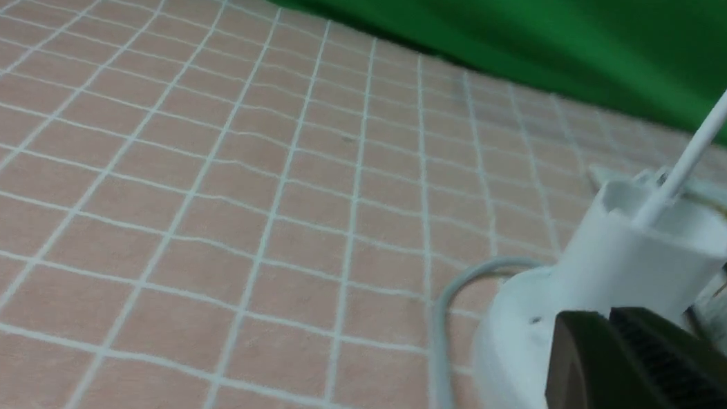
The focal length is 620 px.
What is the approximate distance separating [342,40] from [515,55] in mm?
183

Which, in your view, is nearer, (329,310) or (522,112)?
(329,310)

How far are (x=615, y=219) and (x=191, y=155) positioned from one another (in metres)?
0.258

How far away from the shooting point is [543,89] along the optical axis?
66.9 centimetres

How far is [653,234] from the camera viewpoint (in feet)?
0.974

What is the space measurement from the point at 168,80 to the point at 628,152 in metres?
0.424

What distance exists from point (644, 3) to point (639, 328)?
60.4 centimetres

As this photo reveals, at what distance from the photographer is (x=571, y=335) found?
0.351 ft

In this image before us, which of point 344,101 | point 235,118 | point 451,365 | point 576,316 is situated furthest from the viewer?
point 344,101

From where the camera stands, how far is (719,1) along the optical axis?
61.2 centimetres

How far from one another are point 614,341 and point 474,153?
421 millimetres

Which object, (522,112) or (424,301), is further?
(522,112)

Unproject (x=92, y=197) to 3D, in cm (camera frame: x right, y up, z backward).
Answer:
(-14.9, 0.4, -34.7)

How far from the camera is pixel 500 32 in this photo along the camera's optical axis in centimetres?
63.9

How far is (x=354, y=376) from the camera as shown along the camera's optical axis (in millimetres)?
294

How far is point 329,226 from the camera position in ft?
1.251

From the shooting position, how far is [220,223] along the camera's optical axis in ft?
1.173

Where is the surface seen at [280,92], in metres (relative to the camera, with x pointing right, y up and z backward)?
(-0.068, 0.092, -0.511)

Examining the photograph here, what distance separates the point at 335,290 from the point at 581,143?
35.1 centimetres

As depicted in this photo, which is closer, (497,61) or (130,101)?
(130,101)

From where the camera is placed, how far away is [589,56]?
64.2 centimetres

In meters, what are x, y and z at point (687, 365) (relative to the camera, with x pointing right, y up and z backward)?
(0.050, -0.025, -0.096)

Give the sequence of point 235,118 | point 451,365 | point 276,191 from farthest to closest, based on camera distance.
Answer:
point 235,118
point 276,191
point 451,365
